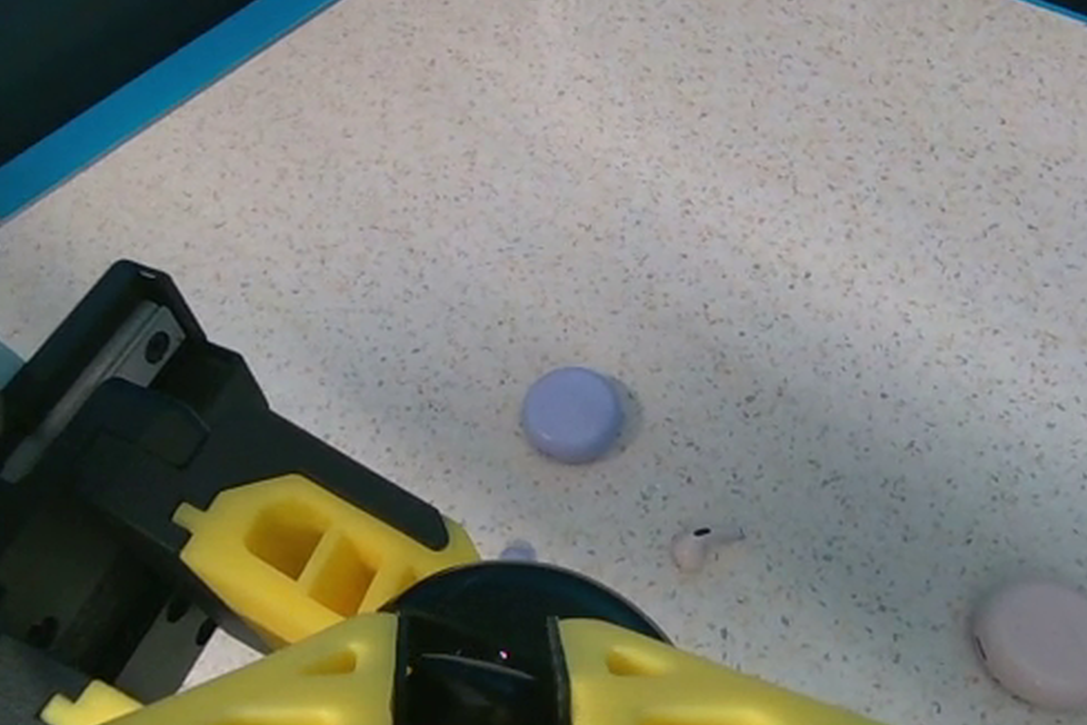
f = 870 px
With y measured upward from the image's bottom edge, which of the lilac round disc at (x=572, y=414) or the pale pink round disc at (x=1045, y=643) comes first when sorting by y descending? The lilac round disc
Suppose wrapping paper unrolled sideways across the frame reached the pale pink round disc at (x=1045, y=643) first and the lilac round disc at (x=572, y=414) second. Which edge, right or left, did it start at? Right
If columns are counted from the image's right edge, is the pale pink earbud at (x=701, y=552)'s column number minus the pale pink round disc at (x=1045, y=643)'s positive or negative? Positive
